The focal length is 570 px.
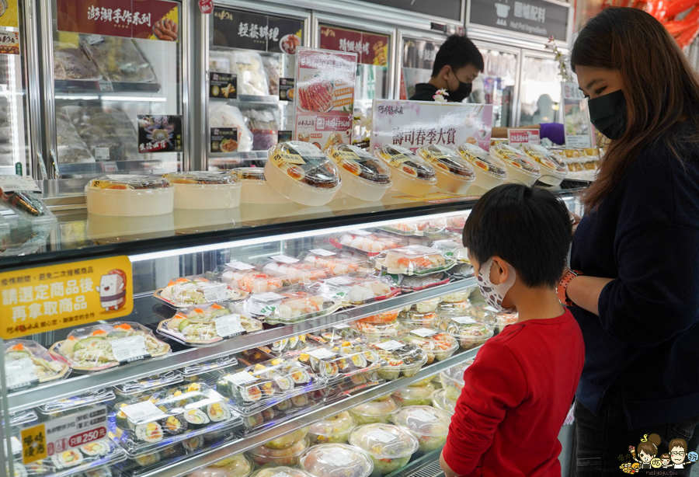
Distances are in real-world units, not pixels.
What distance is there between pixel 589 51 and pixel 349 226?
777 millimetres

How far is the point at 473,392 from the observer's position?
134cm

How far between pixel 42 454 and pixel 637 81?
5.23 ft

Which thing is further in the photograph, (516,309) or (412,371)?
(412,371)

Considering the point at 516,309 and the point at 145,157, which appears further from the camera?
the point at 145,157

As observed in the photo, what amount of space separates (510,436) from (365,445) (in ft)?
3.19

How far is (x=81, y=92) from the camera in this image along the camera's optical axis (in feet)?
12.4

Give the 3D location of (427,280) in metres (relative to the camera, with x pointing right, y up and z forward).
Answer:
(0.33, -0.17, 2.39)

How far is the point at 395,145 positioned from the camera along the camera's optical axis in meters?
2.12

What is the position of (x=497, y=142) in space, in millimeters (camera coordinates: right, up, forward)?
(730, 473, 2816)

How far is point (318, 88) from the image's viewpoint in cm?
200

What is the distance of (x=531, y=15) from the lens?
20.9 feet

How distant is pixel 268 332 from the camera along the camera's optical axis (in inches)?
70.1

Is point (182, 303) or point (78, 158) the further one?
point (78, 158)

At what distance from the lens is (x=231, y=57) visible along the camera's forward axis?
4480 millimetres

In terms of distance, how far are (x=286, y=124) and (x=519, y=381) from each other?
4.02m

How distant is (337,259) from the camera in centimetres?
252

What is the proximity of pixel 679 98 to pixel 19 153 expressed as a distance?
11.7ft

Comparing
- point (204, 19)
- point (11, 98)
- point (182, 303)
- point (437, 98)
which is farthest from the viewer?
point (204, 19)

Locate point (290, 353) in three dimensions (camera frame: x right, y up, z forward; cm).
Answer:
(-23, -44, 220)

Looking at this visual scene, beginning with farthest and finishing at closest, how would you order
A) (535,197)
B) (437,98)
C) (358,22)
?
(358,22), (437,98), (535,197)

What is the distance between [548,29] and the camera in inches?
264

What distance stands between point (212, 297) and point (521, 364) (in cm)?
112
